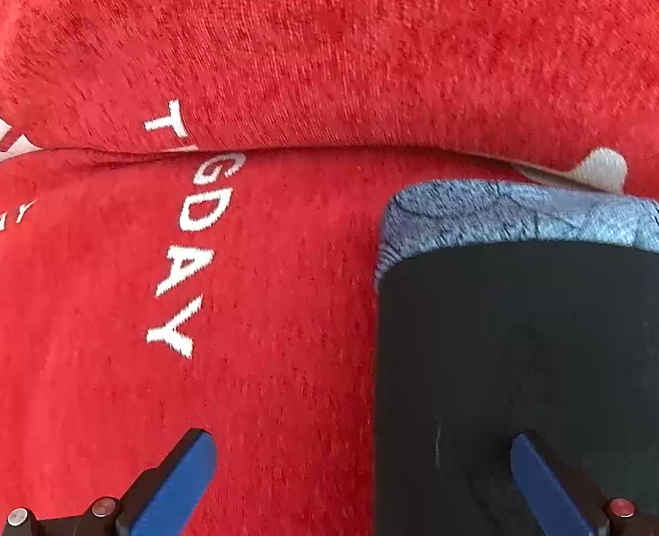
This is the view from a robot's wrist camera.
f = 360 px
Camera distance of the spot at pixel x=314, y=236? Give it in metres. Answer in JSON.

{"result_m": 0.220}

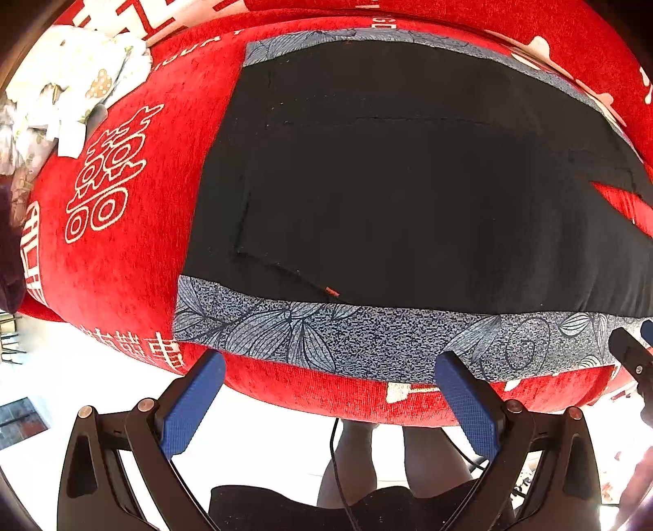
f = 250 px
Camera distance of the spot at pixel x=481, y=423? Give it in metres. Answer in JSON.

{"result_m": 0.063}

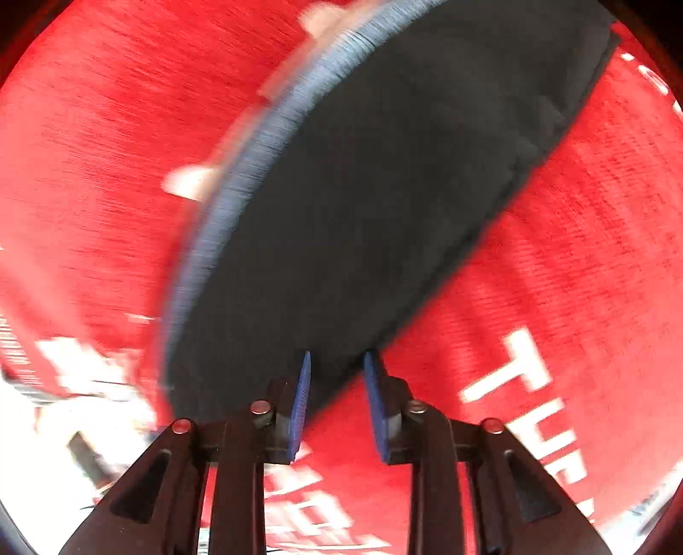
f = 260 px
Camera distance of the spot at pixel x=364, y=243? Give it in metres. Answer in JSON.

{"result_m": 0.137}

